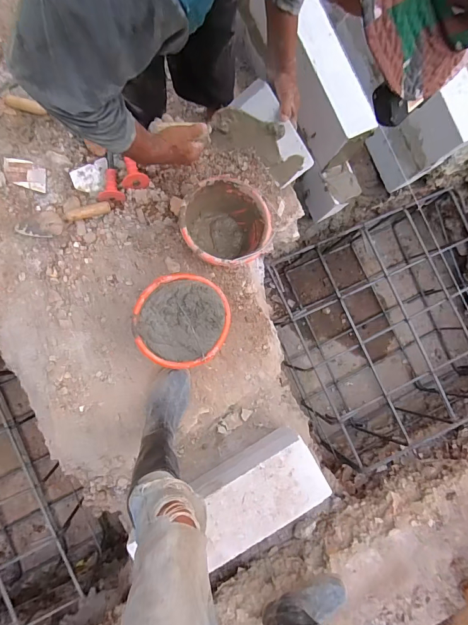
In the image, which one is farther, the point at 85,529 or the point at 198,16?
the point at 85,529

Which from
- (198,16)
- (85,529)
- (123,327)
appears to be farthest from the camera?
(85,529)

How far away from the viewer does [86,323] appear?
1063mm

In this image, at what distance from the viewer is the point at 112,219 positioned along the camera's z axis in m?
1.101

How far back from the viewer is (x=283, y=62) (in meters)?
0.727

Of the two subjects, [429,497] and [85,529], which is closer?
[429,497]

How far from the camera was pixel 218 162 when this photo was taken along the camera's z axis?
1143 millimetres

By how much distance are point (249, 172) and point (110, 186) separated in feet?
1.398

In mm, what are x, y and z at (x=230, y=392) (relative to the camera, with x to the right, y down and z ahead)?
(-10, 239, 1100)

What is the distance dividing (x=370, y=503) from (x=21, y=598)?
1.521 m

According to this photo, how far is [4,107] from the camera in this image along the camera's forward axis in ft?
3.528

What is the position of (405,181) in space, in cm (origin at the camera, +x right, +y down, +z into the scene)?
(60.0, -45.8, 128.5)

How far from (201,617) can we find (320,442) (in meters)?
1.280

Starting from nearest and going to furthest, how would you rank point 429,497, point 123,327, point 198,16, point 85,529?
1. point 198,16
2. point 123,327
3. point 429,497
4. point 85,529

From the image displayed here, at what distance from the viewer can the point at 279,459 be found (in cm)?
108.9

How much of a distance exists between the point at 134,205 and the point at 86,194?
0.147 meters

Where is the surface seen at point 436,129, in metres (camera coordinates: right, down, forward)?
(0.581, -0.523, 1.051)

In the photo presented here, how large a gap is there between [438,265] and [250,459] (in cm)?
140.7

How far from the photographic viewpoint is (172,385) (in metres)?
1.012

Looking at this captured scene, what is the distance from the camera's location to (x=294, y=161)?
2.708ft

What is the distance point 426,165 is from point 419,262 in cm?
86.1

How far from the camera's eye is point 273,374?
1.153 metres
